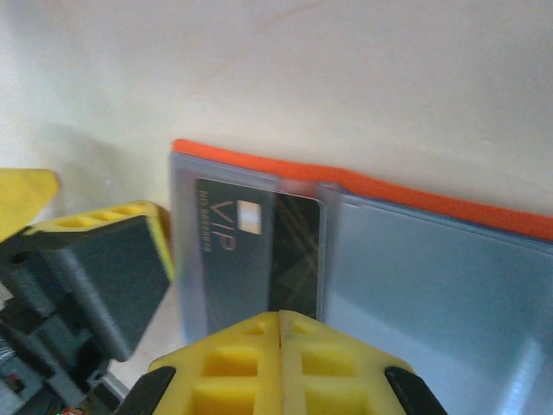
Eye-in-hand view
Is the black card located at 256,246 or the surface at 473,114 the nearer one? The surface at 473,114
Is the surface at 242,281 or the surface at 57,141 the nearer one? The surface at 242,281
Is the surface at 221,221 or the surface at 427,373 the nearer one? The surface at 427,373
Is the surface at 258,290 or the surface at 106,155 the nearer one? The surface at 258,290
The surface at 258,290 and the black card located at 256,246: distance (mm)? 18 mm
